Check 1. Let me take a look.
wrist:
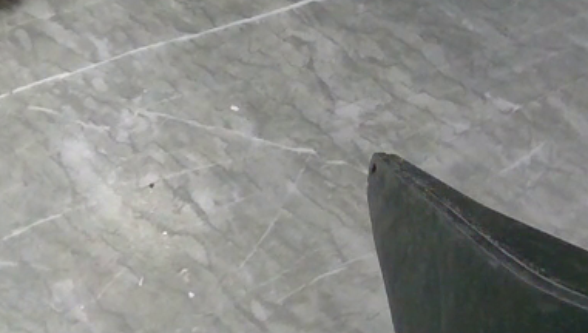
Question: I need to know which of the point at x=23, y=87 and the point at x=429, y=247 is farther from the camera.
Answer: the point at x=23, y=87

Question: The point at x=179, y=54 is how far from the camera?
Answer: 35.6 centimeters

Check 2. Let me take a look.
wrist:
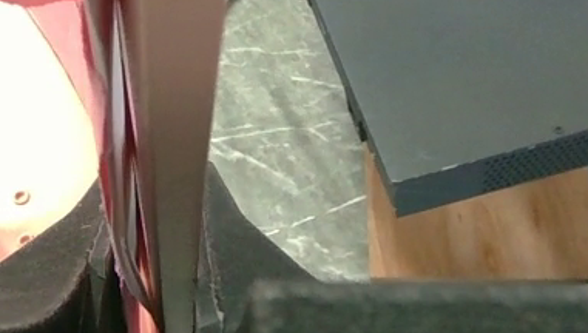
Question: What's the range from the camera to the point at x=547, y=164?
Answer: 42.4 centimeters

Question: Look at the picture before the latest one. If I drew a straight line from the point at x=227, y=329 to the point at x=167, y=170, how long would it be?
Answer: 8.1 centimeters

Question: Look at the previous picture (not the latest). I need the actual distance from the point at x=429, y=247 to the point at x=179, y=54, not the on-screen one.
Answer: 26.4 centimeters

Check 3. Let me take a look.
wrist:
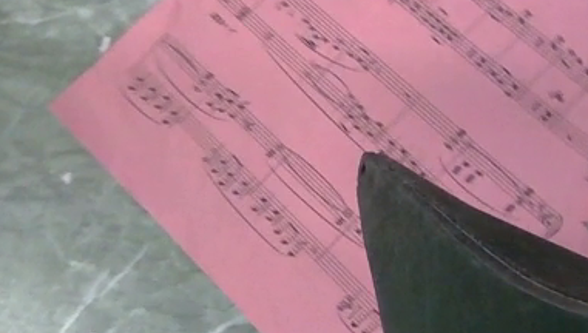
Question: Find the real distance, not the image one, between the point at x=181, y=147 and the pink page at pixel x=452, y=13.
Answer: 13.5 centimeters

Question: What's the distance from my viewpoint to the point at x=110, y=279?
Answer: 30.9 centimeters

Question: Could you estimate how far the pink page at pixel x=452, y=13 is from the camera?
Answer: 30.1 centimeters

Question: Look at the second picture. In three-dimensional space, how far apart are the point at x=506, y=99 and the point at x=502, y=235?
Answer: 31.4 centimeters

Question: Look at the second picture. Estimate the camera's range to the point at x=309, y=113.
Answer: 82.8 centimeters

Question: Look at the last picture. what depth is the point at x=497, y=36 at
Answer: 29.9 centimeters

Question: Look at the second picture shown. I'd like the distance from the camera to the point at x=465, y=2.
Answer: 46.8 centimeters

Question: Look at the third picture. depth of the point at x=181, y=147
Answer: 30.9 centimeters

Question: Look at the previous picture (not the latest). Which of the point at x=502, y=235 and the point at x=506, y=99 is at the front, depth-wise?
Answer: the point at x=506, y=99

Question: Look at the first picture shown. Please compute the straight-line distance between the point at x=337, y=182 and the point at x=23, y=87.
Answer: 17.4 centimeters

